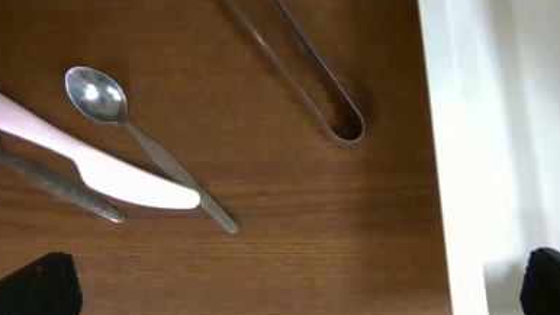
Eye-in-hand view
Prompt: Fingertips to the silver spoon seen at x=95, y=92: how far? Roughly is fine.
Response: Approximately 23 centimeters.

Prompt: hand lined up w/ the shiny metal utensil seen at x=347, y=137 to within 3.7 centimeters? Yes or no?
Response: No.

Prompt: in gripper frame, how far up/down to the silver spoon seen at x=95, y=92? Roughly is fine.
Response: Down 4 centimeters.

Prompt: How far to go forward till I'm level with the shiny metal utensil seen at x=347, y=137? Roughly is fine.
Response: Approximately 19 centimeters.

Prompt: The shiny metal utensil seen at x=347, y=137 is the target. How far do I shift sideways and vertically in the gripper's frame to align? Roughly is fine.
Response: Right 3 centimeters, then down 7 centimeters.

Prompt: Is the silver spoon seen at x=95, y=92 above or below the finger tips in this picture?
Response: Above.

